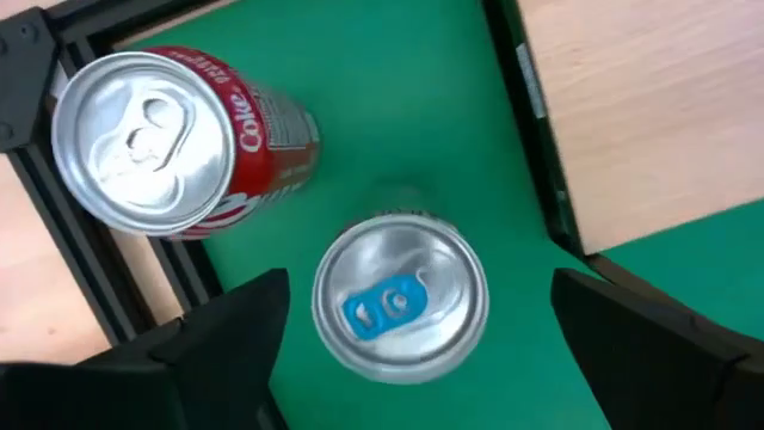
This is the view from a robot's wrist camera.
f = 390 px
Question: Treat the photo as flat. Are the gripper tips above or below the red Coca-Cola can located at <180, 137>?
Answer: below

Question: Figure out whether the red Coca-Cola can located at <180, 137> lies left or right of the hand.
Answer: left

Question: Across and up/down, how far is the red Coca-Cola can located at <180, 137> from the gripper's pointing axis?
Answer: left by 0.065 meters, up by 0.041 meters

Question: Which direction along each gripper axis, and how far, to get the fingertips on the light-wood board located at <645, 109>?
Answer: right by 0.112 meters, up by 0.042 meters, forward by 0.091 meters

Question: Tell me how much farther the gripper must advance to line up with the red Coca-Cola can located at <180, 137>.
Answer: ~0.008 meters

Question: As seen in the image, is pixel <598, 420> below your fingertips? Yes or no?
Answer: yes

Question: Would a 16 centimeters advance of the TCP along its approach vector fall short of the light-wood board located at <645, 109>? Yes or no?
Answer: no

